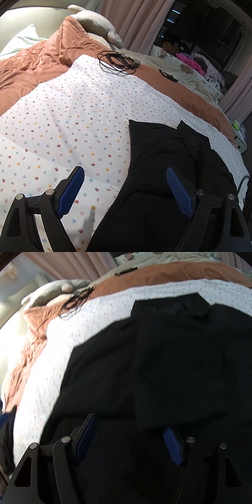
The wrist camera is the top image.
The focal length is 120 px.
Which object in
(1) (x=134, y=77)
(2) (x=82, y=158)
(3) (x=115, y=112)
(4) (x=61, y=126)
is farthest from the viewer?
(1) (x=134, y=77)

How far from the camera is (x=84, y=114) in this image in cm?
33.1

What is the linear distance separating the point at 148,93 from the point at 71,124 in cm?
37.7

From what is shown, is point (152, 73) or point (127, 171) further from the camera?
point (152, 73)

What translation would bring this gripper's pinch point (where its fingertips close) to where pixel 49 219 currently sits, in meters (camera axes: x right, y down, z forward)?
(-0.040, 0.007, -0.088)

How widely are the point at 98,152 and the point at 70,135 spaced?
3.16 inches

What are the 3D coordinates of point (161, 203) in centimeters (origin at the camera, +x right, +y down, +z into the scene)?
(7.2, 15.3, 19.5)

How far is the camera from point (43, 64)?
43.7cm

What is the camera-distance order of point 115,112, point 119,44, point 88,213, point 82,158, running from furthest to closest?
point 119,44, point 115,112, point 82,158, point 88,213

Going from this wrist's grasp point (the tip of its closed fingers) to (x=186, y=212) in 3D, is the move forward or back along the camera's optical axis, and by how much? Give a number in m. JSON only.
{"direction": "back", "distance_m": 0.070}

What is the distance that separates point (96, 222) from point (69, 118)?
26.3 cm

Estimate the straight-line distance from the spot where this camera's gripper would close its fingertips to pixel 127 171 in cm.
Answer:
13.8

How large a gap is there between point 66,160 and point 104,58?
53.4 cm

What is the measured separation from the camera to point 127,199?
0.608 feet

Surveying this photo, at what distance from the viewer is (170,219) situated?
0.17 m

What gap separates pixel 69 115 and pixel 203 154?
18.73 inches

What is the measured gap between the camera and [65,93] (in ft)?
1.18

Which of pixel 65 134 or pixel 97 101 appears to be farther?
pixel 97 101

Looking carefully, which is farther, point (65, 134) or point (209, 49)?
point (209, 49)

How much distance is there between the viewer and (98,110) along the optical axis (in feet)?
1.20

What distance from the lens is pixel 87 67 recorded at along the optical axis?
486 millimetres

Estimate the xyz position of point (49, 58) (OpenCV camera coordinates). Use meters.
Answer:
(-0.395, -0.363, 0.455)

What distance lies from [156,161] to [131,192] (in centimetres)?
10.3

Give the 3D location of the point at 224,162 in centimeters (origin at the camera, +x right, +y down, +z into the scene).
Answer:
(50.4, 17.3, 43.1)

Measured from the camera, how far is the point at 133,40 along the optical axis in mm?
1116

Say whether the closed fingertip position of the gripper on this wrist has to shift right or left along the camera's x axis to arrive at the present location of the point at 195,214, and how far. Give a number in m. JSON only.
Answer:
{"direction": "right", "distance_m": 0.043}

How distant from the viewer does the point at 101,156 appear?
258mm
